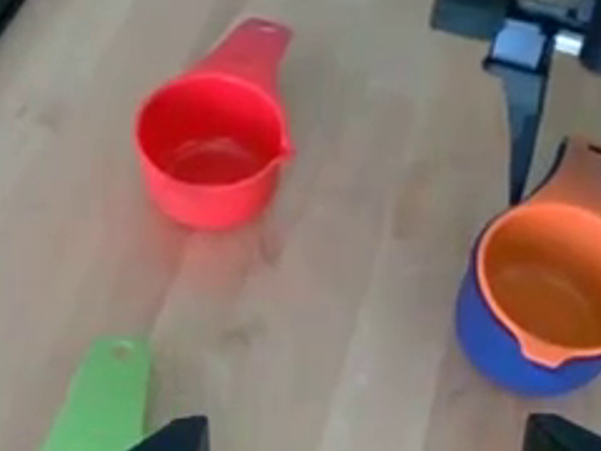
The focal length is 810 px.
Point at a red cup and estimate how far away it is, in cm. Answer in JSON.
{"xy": [209, 126], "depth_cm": 43.6}
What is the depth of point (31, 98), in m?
0.469
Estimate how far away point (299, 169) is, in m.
0.457
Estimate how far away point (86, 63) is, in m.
0.485
